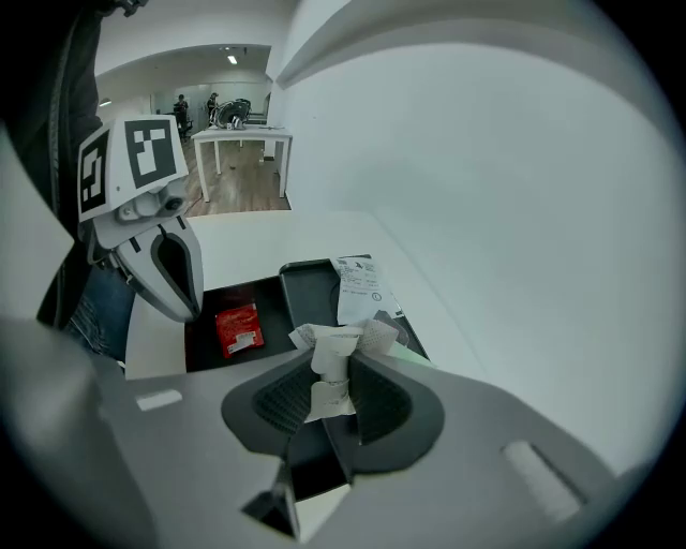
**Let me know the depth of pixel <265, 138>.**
approximately 1.323 meters

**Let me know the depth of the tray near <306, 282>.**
approximately 0.195 meters

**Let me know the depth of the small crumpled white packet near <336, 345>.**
approximately 0.102 meters

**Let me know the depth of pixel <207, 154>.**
approximately 2.460 meters

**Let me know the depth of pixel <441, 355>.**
approximately 0.253 meters

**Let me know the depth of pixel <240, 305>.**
approximately 0.209 meters

